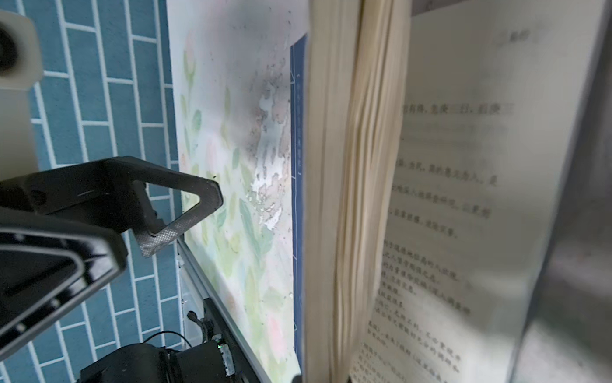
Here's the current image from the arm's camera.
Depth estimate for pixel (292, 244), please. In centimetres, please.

22.5 centimetres

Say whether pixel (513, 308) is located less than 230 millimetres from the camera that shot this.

yep

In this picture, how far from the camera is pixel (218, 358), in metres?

0.348 metres

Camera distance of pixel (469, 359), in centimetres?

11.4 centimetres

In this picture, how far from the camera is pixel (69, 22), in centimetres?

46.0 centimetres

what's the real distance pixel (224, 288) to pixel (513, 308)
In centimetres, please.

34.9 centimetres

